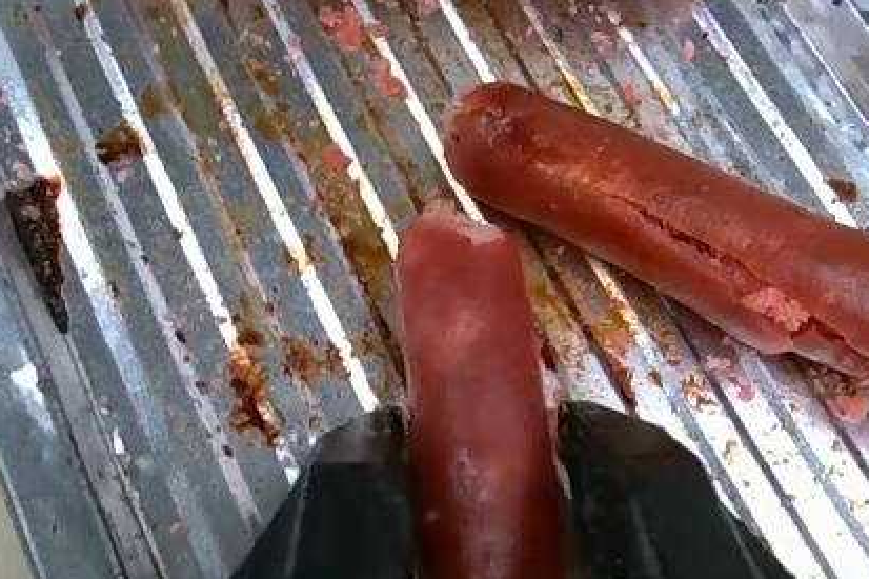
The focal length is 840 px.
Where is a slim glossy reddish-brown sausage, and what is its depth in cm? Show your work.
Position in the image: (796, 281)
Edge pixels: (752, 343), (810, 212)
Span in the image = √((810 − 752)² + (343 − 212)²) = 143 px
Actual span ≈ 1.8 cm
Distance = focal length × actual span ÷ span in the image = 840 × 1.8 ÷ 143 = 10.6 cm
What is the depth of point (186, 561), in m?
0.10
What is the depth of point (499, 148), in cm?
10.7
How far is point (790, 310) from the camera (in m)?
0.10
